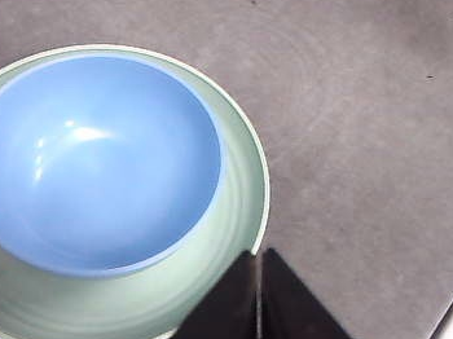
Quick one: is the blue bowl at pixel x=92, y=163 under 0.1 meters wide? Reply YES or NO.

NO.

